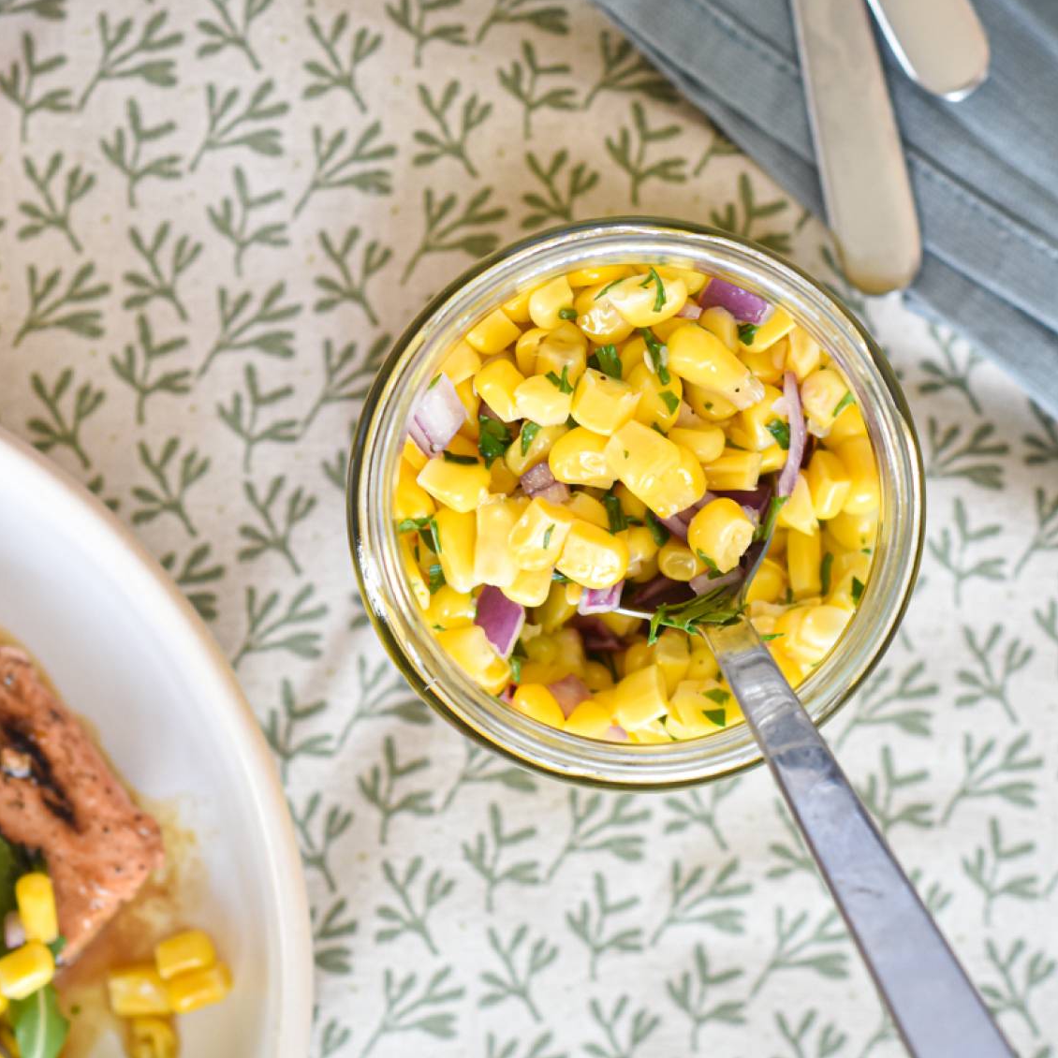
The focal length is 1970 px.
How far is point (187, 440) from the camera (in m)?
0.357
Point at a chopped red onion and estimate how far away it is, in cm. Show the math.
Location: (794, 435)
Endpoints: (787, 499), (791, 372)
Apparent span = sqrt((791 - 787)**2 + (499 - 372)**2) = 127 px
True span ~ 2.1 cm
Depth = focal length * true span / apparent span = 1970 * 2.1 / 127 = 32.6 cm
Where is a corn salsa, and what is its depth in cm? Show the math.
Location: (632, 497)
Endpoints: (422, 610), (846, 384)
Apparent span = sqrt((846 - 422)**2 + (610 - 384)**2) = 480 px
True span ~ 7.8 cm
Depth = focal length * true span / apparent span = 1970 * 7.8 / 480 = 32.0 cm
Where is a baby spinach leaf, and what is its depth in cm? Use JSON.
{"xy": [35, 1051], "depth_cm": 34.0}
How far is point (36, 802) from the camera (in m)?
0.345
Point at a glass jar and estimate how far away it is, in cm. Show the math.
Location: (418, 376)
Endpoints: (365, 603), (899, 389)
Apparent span = sqrt((899 - 365)**2 + (603 - 389)**2) = 575 px
True span ~ 9.3 cm
Depth = focal length * true span / apparent span = 1970 * 9.3 / 575 = 31.9 cm
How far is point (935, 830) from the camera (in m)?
0.367
